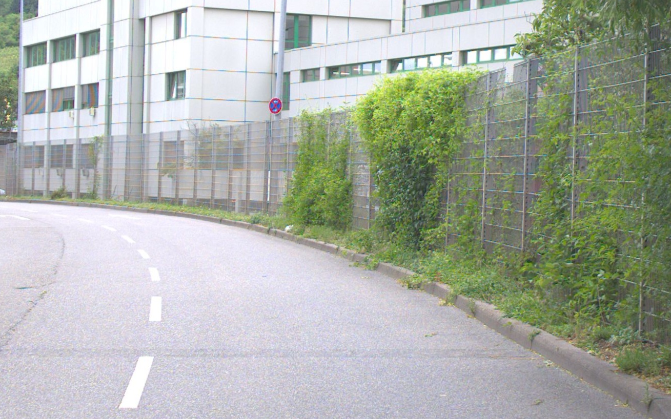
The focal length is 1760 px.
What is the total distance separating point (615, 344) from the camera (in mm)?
13864

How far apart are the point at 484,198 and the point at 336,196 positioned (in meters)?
13.9

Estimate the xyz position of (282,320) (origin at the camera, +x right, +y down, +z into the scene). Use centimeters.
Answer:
(-52, 110, 1751)

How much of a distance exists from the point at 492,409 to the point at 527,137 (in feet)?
28.8

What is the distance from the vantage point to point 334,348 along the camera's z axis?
1495 centimetres

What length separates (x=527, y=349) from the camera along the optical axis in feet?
49.4

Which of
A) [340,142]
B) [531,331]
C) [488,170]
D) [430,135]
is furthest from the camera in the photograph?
[340,142]

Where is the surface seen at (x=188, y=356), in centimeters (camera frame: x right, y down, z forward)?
(-119, 119, 1425)

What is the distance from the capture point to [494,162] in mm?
21761

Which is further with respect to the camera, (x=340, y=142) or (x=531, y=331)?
(x=340, y=142)

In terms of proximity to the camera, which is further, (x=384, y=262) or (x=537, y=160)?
(x=384, y=262)

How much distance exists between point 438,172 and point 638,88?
1109cm

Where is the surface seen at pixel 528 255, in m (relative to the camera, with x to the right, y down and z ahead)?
(2.10, 0.50, 19.16)

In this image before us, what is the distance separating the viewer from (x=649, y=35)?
11534 millimetres

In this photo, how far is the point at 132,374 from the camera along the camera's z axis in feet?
42.8

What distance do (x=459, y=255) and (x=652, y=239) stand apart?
833cm

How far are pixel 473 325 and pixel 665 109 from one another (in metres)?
4.34

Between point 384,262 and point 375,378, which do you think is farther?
point 384,262

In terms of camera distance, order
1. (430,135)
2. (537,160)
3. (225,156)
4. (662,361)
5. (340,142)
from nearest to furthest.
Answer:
1. (662,361)
2. (537,160)
3. (430,135)
4. (340,142)
5. (225,156)

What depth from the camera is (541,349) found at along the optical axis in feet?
49.0

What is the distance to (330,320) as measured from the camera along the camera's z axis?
57.7 feet

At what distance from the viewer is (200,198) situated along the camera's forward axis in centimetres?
5534

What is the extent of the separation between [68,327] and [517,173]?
6164 millimetres
